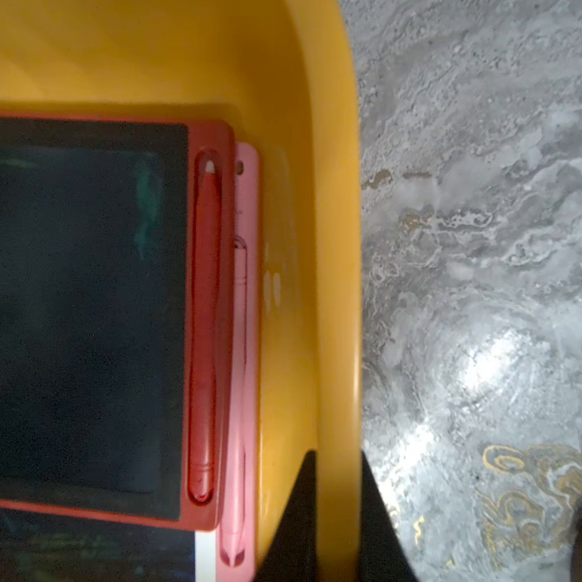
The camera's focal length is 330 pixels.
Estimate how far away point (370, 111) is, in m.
0.12
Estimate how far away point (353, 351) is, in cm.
6.3
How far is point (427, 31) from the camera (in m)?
0.12
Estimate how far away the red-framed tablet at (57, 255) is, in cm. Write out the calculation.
Real size ≈ 14.3 cm
Endpoints: (52, 513), (61, 115)
Size in the image = √((61 - 52)² + (513 - 115)²) = 398 px
Distance from the camera = focal length · real size / size in the image = 330 · 14.3 / 398 = 11.9 cm
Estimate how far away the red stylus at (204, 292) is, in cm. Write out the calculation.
Real size ≈ 12.1 cm
Endpoints: (200, 502), (208, 160)
Size in the image = √((208 - 200)² + (502 - 160)²) = 342 px
Distance from the camera = focal length · real size / size in the image = 330 · 12.1 / 342 = 11.7 cm
